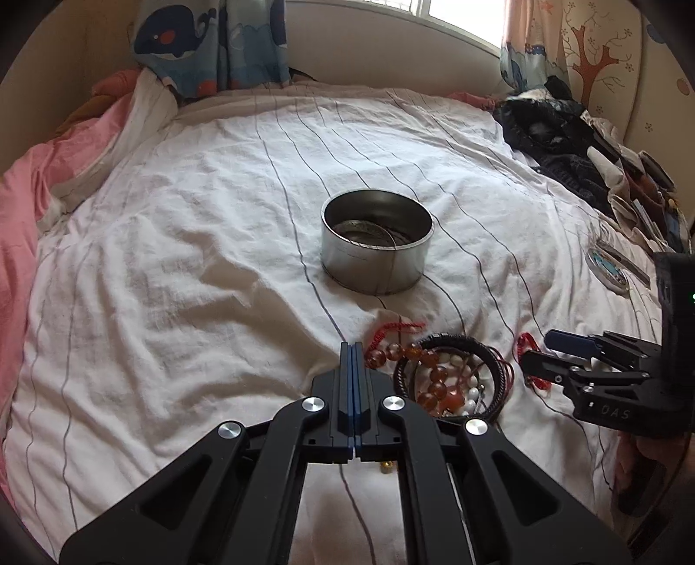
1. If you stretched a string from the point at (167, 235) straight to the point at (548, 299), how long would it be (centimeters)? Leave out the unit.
39.7
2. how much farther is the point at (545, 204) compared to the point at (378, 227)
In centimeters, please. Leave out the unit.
14.1
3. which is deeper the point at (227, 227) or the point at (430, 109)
point at (430, 109)
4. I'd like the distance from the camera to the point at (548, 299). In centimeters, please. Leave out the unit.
23.1
